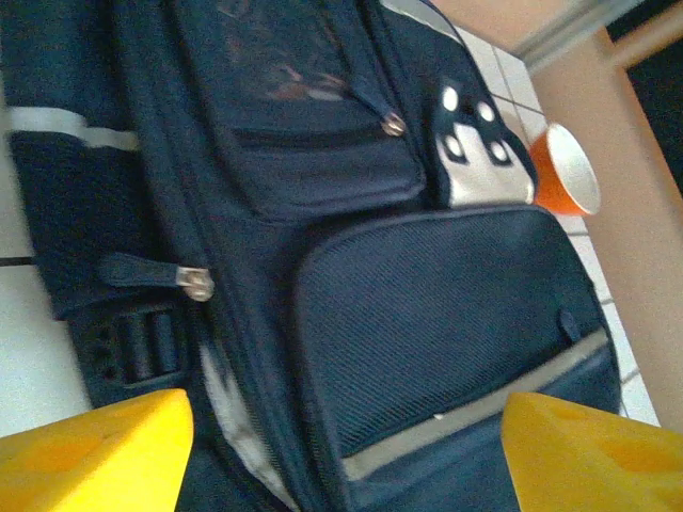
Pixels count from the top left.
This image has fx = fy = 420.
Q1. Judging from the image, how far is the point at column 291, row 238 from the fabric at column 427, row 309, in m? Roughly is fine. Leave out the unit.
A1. 0.08

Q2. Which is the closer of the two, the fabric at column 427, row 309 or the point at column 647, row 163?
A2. fabric at column 427, row 309

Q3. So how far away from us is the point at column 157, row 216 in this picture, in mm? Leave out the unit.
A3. 180

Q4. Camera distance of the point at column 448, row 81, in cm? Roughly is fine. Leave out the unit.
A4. 30

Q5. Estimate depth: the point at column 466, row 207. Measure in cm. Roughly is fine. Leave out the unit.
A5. 26

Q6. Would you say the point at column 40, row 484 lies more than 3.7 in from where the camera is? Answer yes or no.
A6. No

